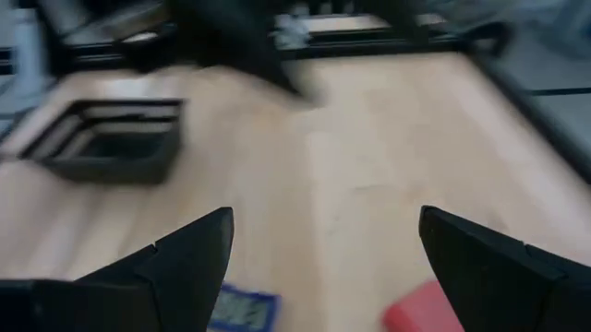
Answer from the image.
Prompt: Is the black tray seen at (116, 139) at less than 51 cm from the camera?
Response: Yes.

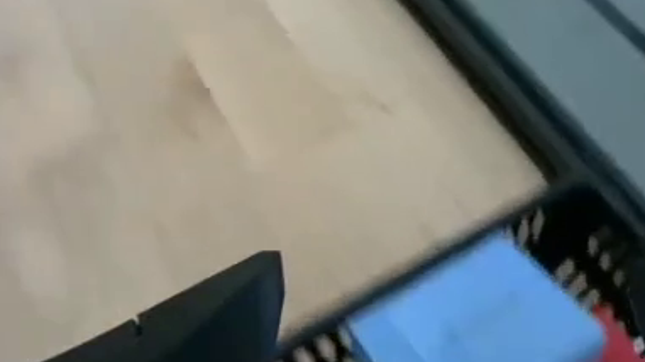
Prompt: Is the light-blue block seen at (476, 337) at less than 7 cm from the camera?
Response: No.

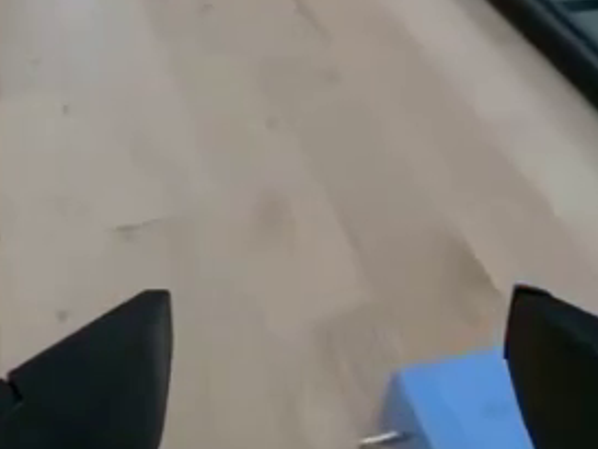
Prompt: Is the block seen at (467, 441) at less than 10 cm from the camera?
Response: No.

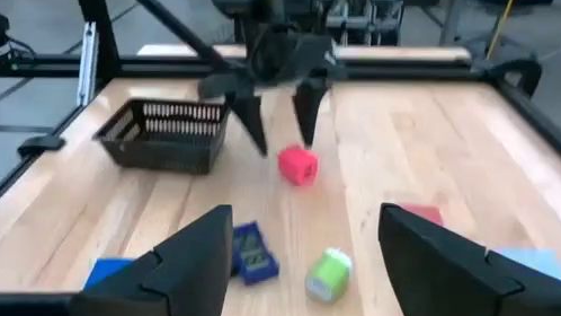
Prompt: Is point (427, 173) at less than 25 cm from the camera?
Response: No.

